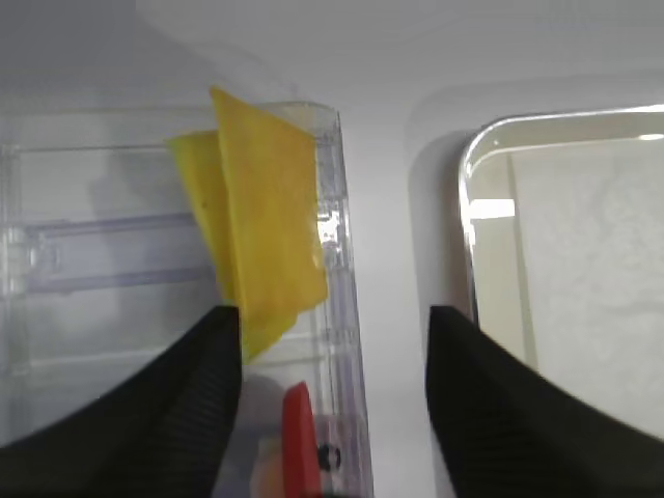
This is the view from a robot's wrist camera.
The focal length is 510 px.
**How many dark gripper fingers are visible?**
Two

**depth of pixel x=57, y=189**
269 millimeters.

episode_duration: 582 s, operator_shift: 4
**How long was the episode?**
582 s

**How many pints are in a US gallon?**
There are 8 pints in a US gallon.

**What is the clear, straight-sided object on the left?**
A transparent plastic container

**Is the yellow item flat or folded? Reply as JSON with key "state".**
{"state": "folded"}

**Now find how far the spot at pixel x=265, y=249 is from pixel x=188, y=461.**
114 millimeters.

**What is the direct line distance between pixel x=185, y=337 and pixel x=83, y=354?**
197 millimeters.

